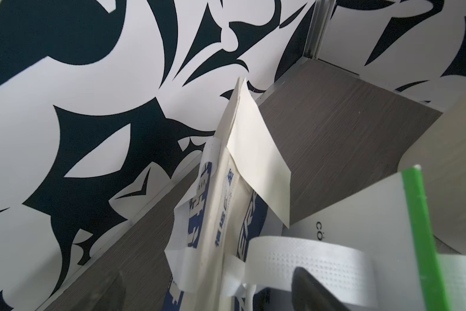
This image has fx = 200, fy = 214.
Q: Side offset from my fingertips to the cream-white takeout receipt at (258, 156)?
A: 5.0 centimetres to the right
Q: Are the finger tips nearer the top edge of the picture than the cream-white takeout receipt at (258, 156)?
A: no
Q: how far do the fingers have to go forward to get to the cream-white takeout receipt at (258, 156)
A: roughly 10.2 centimetres
